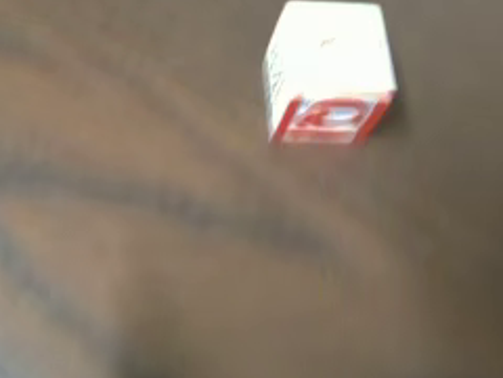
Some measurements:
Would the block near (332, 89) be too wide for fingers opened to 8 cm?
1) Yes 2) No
2)
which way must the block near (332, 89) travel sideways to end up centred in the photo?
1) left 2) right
1)
